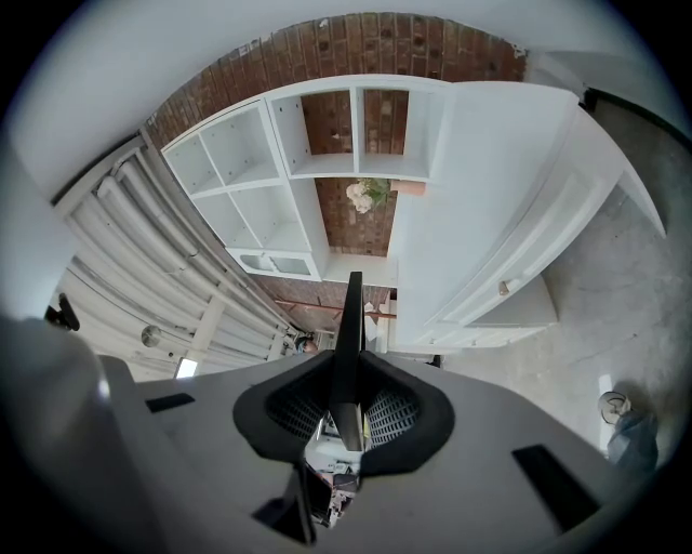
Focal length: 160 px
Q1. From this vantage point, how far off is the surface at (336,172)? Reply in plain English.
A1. The surface at (336,172) is at a depth of 50.7 centimeters.

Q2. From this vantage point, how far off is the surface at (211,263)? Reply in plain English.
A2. The surface at (211,263) is at a depth of 142.0 centimeters.

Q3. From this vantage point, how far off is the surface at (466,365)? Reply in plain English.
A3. The surface at (466,365) is at a depth of 121.4 centimeters.

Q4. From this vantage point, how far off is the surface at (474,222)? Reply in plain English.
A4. The surface at (474,222) is at a depth of 26.1 centimeters.

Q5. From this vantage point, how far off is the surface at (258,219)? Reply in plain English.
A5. The surface at (258,219) is at a depth of 84.6 centimeters.

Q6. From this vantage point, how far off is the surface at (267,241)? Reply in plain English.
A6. The surface at (267,241) is at a depth of 95.2 centimeters.

